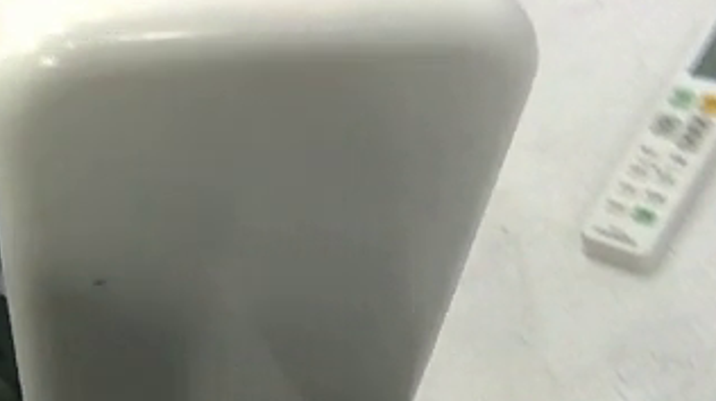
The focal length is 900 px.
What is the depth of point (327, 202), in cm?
8.9
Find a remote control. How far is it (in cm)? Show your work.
Location: (649, 195)
Opposite edges: (648, 122), (715, 160)
Size in pixels = √((715 − 648)² + (160 − 122)²) = 77 px
Actual size ≈ 3.7 cm
Depth = focal length × actual size / size in pixels = 900 × 3.7 / 77 = 43.2 cm
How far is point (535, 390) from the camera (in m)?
0.431
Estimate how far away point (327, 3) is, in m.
0.077
